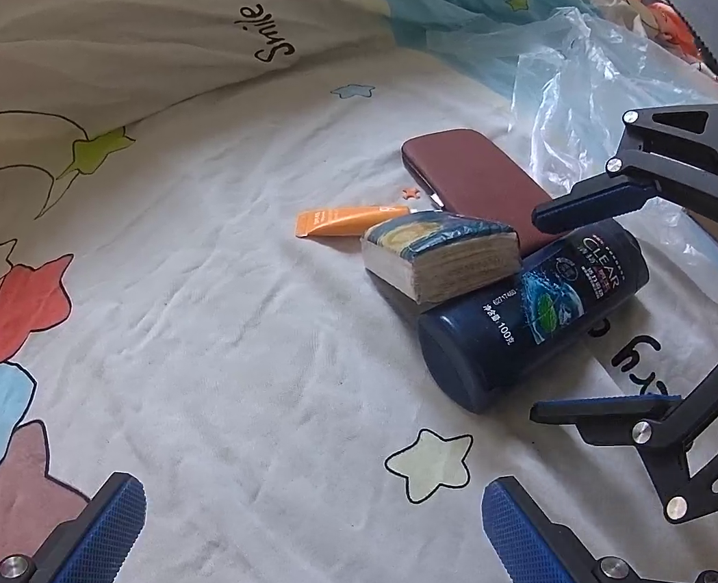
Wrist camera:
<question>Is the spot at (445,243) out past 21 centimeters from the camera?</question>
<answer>No</answer>
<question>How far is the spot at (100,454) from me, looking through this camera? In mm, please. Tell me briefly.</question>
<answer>The distance from the camera to the spot at (100,454) is 143 millimeters.</answer>
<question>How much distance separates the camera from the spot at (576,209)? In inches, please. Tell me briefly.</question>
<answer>The distance from the camera to the spot at (576,209) is 6.4 inches.</answer>
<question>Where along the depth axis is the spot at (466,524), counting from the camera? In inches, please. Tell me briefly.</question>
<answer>The spot at (466,524) sits 5.1 inches from the camera.</answer>
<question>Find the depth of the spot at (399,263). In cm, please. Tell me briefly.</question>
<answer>Along the camera's viewing axis, the spot at (399,263) is 15.1 centimeters out.</answer>
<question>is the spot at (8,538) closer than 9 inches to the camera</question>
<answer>Yes</answer>
